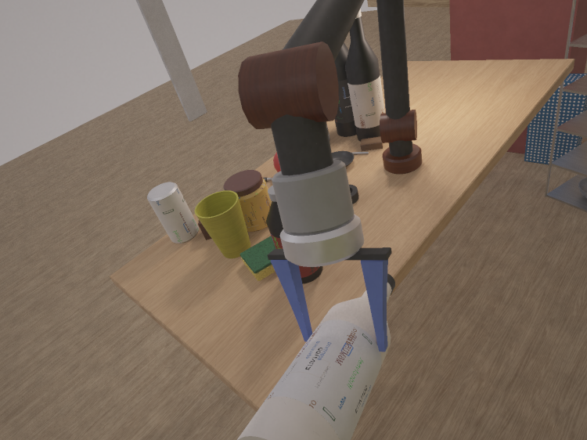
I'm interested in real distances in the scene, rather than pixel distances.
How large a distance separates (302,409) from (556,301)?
49.44 inches

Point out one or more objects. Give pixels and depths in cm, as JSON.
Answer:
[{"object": "can", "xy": [173, 212], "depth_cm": 79.8}, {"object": "block", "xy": [371, 144], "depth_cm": 94.6}, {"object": "bottle", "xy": [321, 387], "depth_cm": 31.7}]

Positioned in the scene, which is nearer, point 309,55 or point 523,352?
point 309,55

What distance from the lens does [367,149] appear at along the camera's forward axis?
957 mm

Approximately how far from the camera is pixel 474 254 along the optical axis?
58.03 inches

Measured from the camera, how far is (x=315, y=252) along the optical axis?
33.8cm

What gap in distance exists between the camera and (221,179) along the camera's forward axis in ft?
8.172

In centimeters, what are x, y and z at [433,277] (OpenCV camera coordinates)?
(51.1, 21.1, 143.9)

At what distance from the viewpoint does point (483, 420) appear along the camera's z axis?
3.367 ft

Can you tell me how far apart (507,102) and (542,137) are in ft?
3.094

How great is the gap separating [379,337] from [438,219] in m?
0.384

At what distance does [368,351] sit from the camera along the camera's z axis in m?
0.372

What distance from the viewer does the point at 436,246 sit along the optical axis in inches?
61.35

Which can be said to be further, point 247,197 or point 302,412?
point 247,197

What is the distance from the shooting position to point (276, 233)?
0.600 meters

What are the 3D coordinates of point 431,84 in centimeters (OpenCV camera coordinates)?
(41.2, -40.5, 117.5)

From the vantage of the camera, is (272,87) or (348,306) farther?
(348,306)

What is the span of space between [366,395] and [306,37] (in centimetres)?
32.4
